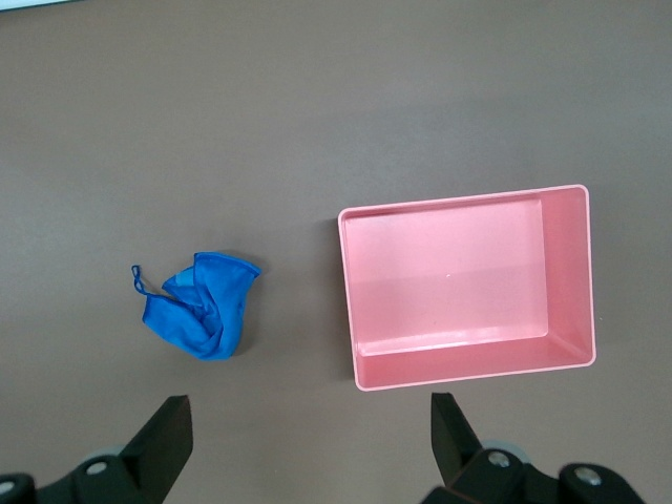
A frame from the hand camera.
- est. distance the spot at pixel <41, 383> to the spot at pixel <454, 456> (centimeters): 74.1
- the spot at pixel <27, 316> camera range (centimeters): 62.7
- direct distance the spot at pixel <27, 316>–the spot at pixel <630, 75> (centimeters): 98.4
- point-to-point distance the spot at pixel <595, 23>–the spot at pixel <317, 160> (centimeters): 44.9
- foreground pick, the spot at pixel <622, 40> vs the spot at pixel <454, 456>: spot at pixel <454, 456>
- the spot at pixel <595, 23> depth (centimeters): 58.4
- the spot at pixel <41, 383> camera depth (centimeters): 63.9
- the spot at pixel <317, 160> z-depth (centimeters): 60.3
